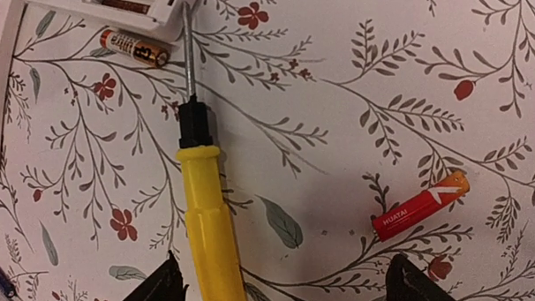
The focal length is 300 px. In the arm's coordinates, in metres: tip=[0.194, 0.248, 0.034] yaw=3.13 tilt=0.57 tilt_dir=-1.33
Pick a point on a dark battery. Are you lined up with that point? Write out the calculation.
Dark battery: pixel (134, 48)
Where the gripper would land: (294, 250)
Offset right in the picture ≈ -0.074 m
Offset up in the picture ≈ 0.092 m
Picture right, in the arm's axes = (cos(yaw), sin(yaw)) = (cos(3.13), sin(3.13)) = (-1.000, 0.012)
Picture up, in the arm's axes = (-sin(yaw), cos(yaw)) = (-0.012, -1.000)
Move = offset right * picture right + offset up * picture up = -0.074 * (-1.000, 0.012) + 0.092 * (-0.012, -1.000) = (0.073, -0.093) m
New position = tip + move = (0.194, 0.248) + (0.073, -0.093) = (0.267, 0.155) m
Length of the move = sqrt(0.073^2 + (-0.093)^2) = 0.118 m
Lined up (within 0.02 m)? 0.118 >= 0.02, so no
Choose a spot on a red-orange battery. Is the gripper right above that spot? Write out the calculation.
Red-orange battery: pixel (421, 206)
Where the gripper would land: (294, 250)
Offset right in the picture ≈ 0.052 m
Offset up in the picture ≈ 0.019 m
Picture right, in the arm's axes = (cos(yaw), sin(yaw)) = (cos(3.13), sin(3.13)) = (-1.000, 0.012)
Picture up, in the arm's axes = (-sin(yaw), cos(yaw)) = (-0.012, -1.000)
Move = offset right * picture right + offset up * picture up = 0.052 * (-1.000, 0.012) + 0.019 * (-0.012, -1.000) = (-0.052, -0.018) m
New position = tip + move = (0.194, 0.248) + (-0.052, -0.018) = (0.142, 0.230) m
Length of the move = sqrt((-0.052)^2 + (-0.018)^2) = 0.055 m
Lined up (within 0.02 m)? 0.055 >= 0.02, so no
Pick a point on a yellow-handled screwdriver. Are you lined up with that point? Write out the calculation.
Yellow-handled screwdriver: pixel (207, 241)
Where the gripper would land: (294, 250)
Offset right in the picture ≈ -0.033 m
Offset up in the picture ≈ 0.007 m
Picture right, in the arm's axes = (cos(yaw), sin(yaw)) = (cos(3.13), sin(3.13)) = (-1.000, 0.012)
Picture up, in the arm's axes = (-sin(yaw), cos(yaw)) = (-0.012, -1.000)
Move = offset right * picture right + offset up * picture up = -0.033 * (-1.000, 0.012) + 0.007 * (-0.012, -1.000) = (0.033, -0.007) m
New position = tip + move = (0.194, 0.248) + (0.033, -0.007) = (0.227, 0.241) m
Length of the move = sqrt(0.033^2 + (-0.007)^2) = 0.034 m
Lined up (within 0.02 m)? 0.034 >= 0.02, so no
